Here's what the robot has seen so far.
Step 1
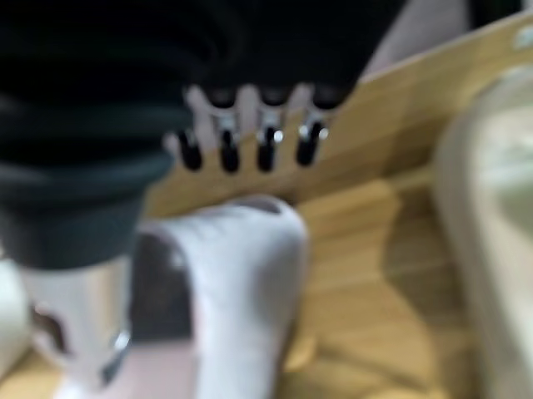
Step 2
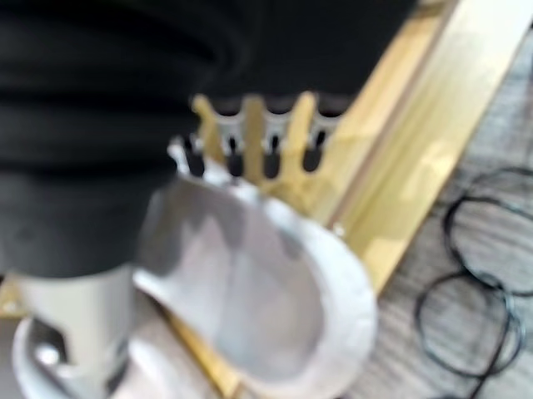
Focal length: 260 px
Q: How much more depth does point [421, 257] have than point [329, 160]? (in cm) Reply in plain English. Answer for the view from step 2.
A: It's 18.5 cm deeper.
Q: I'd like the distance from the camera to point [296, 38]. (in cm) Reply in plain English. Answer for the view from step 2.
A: About 6.5 cm from the camera.
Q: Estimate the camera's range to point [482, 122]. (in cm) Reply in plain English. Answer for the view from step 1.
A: That's 13.1 cm.
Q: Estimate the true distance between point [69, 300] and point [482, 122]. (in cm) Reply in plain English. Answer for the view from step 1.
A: Estimated: 18.8 cm.
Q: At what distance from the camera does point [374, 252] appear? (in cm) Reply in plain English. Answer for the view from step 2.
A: I'd say 32.2 cm.
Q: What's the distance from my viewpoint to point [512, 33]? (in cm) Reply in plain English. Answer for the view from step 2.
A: That's 28.4 cm.
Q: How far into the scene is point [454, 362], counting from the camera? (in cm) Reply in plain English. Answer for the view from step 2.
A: 32.6 cm or so.
